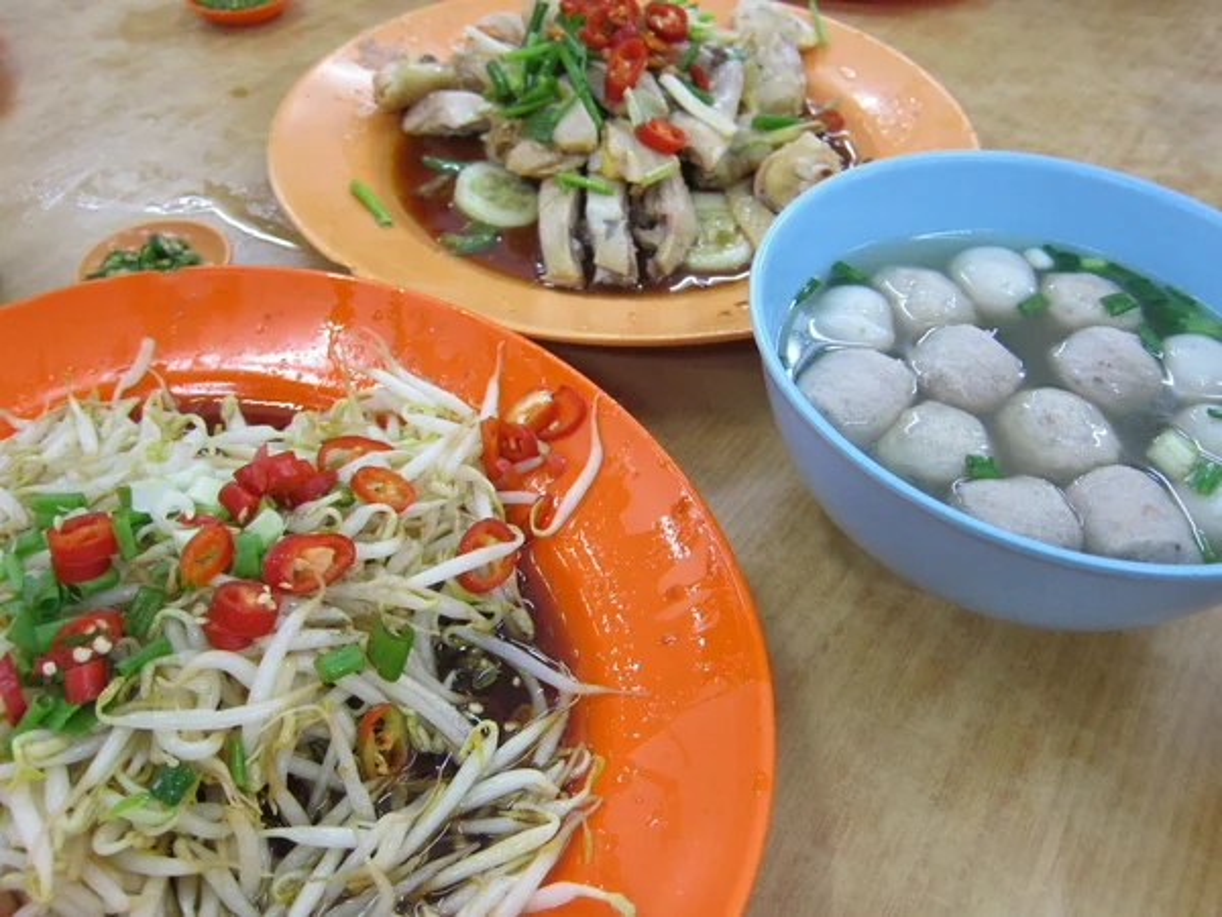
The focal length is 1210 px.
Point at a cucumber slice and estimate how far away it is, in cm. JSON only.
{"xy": [495, 196], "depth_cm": 47.3}
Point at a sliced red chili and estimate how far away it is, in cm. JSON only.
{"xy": [308, 561], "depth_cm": 30.6}
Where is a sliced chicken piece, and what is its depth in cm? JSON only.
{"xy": [561, 235], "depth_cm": 43.5}
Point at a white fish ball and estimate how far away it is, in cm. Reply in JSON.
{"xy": [1056, 435], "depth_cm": 30.9}
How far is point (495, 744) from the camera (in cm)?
30.5
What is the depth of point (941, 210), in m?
0.351
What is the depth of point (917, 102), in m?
0.494
